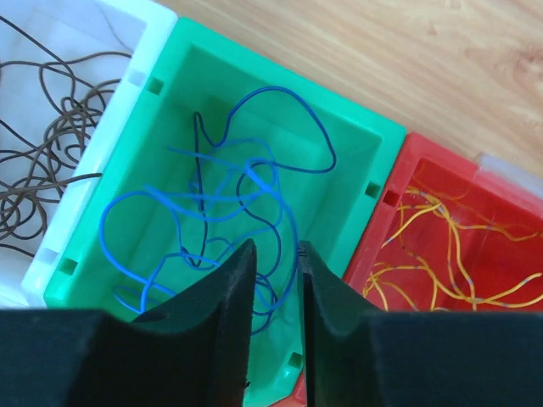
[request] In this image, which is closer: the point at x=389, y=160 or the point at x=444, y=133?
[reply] The point at x=389, y=160
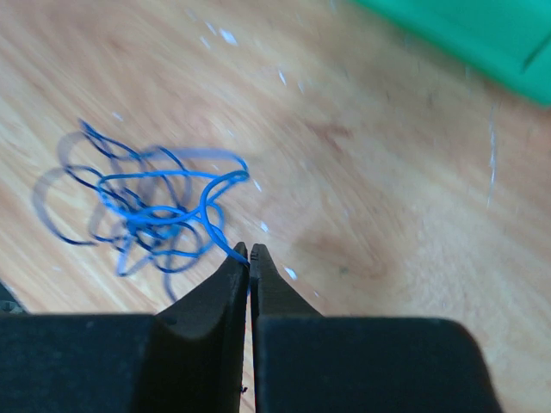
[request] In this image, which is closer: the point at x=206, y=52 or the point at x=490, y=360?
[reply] The point at x=490, y=360
